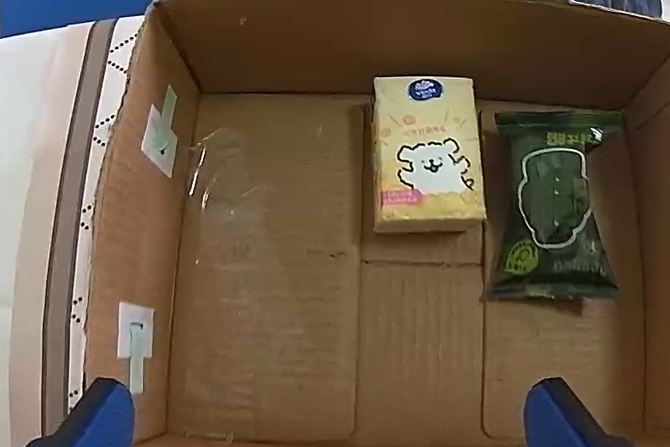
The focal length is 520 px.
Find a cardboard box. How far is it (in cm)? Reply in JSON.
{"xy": [324, 360], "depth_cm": 32.2}
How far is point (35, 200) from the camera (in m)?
0.37
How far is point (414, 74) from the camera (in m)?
0.33
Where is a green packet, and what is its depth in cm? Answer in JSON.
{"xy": [550, 245], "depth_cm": 29.5}
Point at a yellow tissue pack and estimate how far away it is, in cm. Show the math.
Position in the image: (428, 150)
Endpoints: (374, 155), (480, 152)
Apparent size = √((480 - 374)² + (155 - 152)²) = 106 px
True size ≈ 6.5 cm
Depth = focal length · true size / apparent size = 520 · 6.5 / 106 = 31.9 cm
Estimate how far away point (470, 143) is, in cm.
30.5
